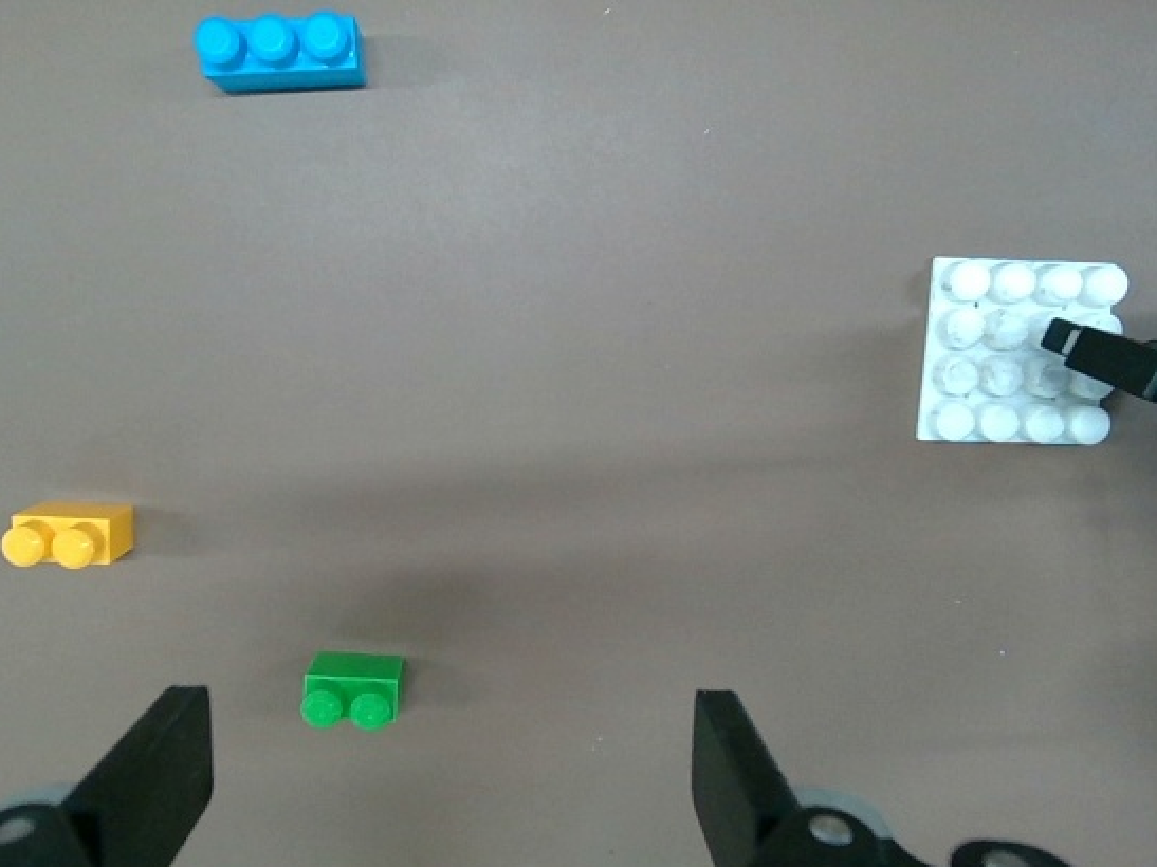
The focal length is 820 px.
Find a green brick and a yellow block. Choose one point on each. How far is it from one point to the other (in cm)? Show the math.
Green brick: at (358, 686), depth ≈ 54.3 cm
Yellow block: at (75, 536), depth ≈ 51.5 cm
Offset across the image ≈ 20.3 cm
Depth offset = 54.3 - 51.5 = 2.8 cm
Straight-line distance = √(offset across the image² + depth offset²) = √(20.3² + 2.8²) = 20.5 cm
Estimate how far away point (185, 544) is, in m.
0.57
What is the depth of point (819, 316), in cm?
56.3
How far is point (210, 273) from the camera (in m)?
0.55
